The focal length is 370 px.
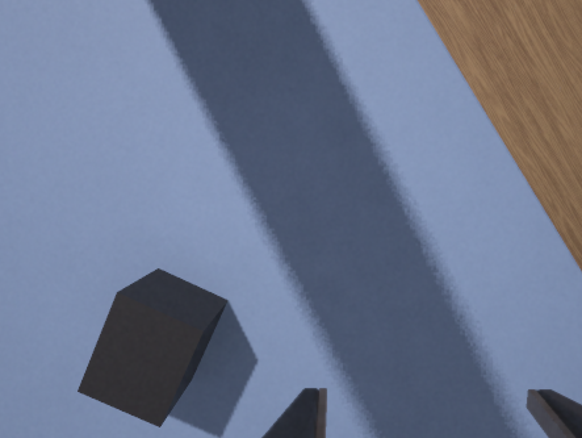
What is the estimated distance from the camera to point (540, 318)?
22.5 cm

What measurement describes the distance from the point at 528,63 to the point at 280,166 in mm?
1063

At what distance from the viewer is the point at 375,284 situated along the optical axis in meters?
0.235

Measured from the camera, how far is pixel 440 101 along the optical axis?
21.5cm

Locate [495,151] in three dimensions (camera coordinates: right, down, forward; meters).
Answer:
(0.125, -0.041, 0.215)

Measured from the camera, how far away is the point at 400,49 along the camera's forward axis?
21.4 centimetres

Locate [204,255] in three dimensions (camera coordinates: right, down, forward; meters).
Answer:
(-0.055, 0.024, 0.246)

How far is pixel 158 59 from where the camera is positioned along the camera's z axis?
232 mm

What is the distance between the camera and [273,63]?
8.81 inches

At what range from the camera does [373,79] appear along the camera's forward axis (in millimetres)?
218

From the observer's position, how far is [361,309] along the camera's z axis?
0.239 metres

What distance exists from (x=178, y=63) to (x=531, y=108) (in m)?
1.076

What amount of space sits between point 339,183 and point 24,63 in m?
0.202

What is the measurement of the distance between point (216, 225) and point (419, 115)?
0.143m
